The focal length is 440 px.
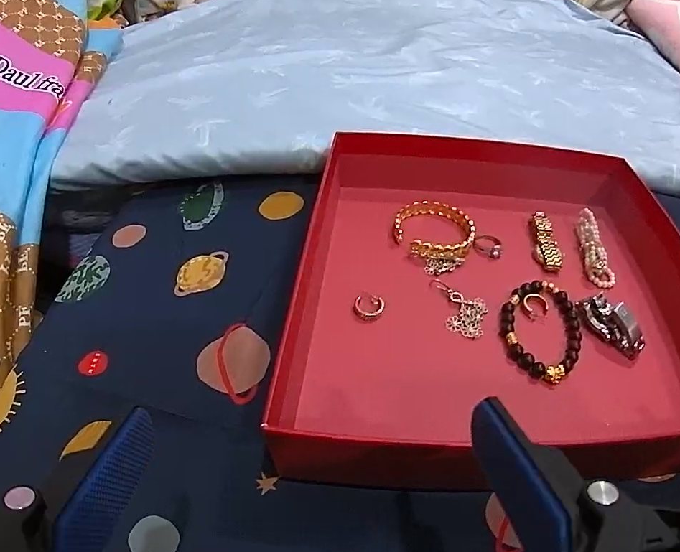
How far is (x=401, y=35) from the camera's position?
1.941ft

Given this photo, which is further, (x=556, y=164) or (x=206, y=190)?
(x=206, y=190)

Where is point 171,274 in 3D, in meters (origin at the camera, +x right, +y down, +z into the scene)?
(-0.115, -0.001, 0.288)

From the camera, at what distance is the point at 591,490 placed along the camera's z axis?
0.225 ft

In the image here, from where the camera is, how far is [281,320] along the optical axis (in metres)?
0.25

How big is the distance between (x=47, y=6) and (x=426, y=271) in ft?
2.05

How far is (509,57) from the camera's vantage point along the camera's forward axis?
1.793 feet

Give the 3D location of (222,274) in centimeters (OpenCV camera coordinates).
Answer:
(-7.8, -0.1, 28.5)

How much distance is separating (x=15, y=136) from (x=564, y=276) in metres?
0.49

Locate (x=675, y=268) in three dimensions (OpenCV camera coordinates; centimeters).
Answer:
(22.4, -0.6, 23.1)

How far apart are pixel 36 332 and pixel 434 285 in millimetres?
268

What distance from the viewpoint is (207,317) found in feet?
0.84

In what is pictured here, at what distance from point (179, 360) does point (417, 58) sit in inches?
18.15

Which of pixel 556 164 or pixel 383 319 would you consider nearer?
pixel 383 319

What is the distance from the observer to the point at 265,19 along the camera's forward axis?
69.8 cm

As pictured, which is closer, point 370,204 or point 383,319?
point 383,319

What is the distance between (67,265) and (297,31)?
0.48 m

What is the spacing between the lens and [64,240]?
0.46 meters

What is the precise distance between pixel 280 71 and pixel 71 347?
37.0 centimetres

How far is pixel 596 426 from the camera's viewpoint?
0.19m

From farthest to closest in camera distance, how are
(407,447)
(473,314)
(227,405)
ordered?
(473,314) → (227,405) → (407,447)

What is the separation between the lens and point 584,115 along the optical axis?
40.5cm

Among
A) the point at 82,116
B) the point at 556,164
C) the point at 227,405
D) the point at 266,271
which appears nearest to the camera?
the point at 227,405
